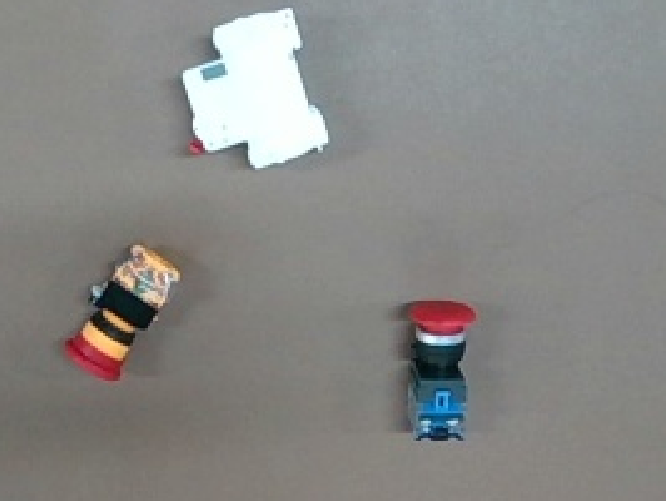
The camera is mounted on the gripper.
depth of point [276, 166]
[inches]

22.5 inches

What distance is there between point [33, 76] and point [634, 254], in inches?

14.3 inches

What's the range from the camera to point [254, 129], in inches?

21.0 inches

